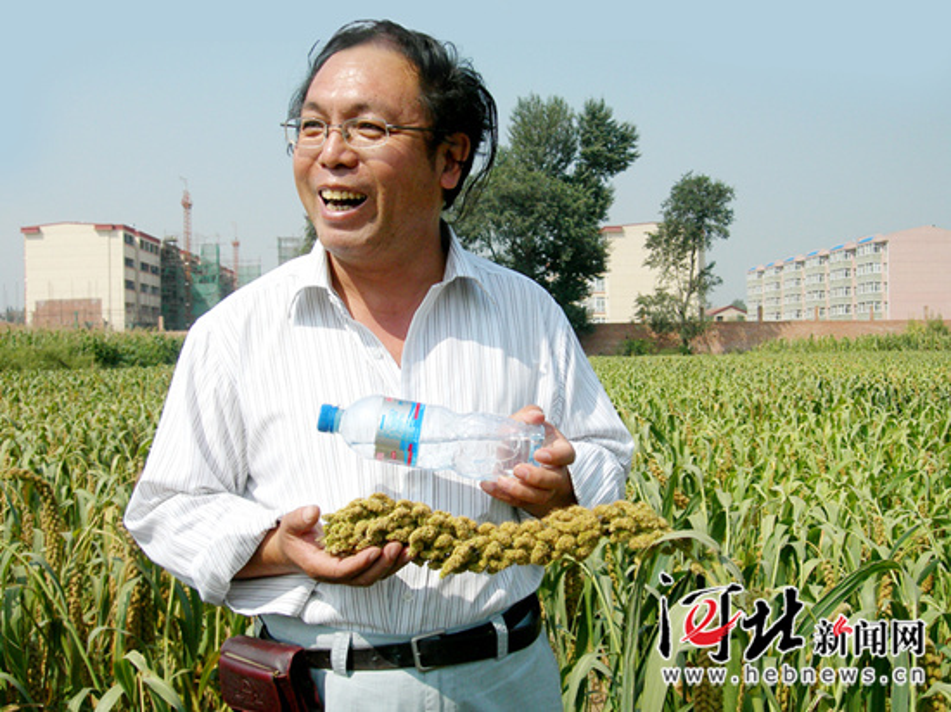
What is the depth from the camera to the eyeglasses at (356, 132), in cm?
122.5
